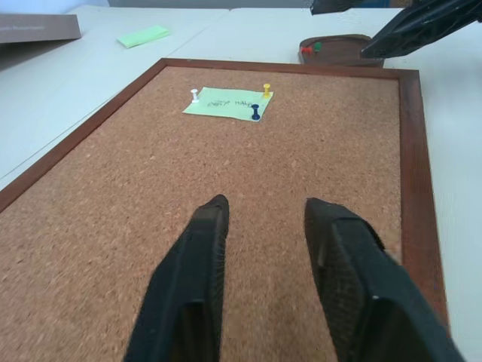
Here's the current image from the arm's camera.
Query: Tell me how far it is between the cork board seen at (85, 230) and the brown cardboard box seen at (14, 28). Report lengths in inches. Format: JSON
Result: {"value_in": 17.1}
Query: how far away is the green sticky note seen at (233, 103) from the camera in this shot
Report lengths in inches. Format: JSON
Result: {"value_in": 11.0}
